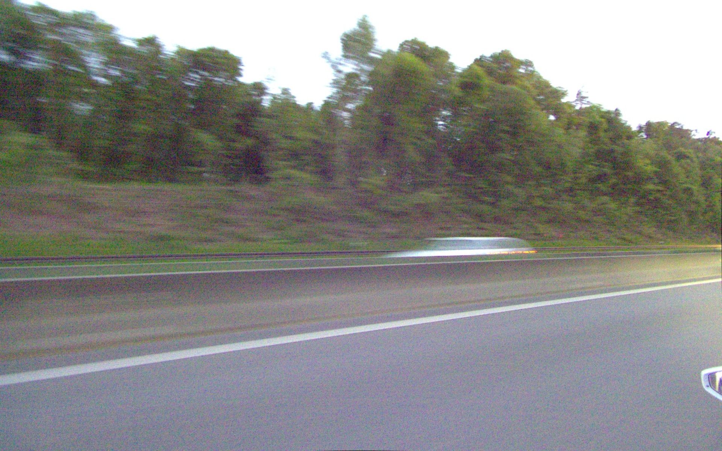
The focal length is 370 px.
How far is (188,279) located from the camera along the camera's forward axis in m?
5.04

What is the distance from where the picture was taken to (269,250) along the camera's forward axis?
27.8m

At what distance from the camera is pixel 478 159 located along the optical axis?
4984 centimetres

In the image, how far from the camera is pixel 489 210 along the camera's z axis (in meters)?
47.2

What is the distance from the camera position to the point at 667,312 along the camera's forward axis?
23.4 ft

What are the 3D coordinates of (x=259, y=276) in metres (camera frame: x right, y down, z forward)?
(-1.57, 0.70, 5.57)

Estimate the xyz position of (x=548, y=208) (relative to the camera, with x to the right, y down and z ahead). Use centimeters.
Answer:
(2906, -295, 5834)

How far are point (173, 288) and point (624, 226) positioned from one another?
7814 cm

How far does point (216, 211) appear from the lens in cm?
2951

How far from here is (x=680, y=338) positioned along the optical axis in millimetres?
5395

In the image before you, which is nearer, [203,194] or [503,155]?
[203,194]

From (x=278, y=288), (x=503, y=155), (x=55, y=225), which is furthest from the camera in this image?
(x=503, y=155)

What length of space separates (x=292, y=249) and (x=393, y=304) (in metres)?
22.8

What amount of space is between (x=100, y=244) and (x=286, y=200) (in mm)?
15659

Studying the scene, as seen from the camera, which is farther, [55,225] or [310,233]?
[310,233]

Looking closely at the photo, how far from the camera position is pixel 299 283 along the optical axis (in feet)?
19.3

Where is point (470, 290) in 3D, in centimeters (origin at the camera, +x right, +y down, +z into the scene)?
(220, 125, 767)

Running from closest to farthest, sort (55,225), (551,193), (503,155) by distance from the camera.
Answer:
(55,225), (503,155), (551,193)

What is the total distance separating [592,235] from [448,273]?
57.8 metres

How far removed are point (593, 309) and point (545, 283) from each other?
1.69 metres

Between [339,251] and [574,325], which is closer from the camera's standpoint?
[574,325]

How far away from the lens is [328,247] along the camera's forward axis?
3072 cm

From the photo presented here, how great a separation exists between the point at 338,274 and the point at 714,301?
8.78 meters
